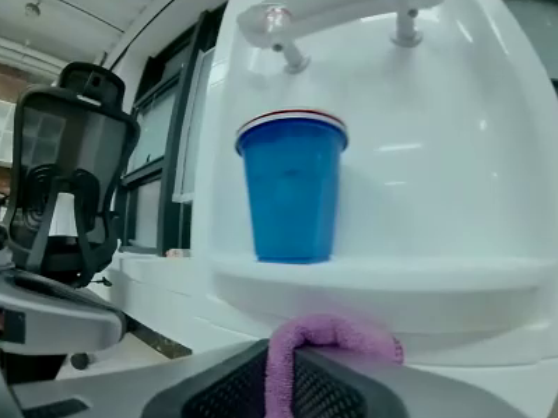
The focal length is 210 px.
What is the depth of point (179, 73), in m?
1.35
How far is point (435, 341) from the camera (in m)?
0.09
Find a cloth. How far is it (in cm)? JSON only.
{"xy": [285, 415], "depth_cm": 9.0}
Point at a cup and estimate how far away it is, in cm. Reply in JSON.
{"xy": [291, 192], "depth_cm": 10.6}
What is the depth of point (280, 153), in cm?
10.3
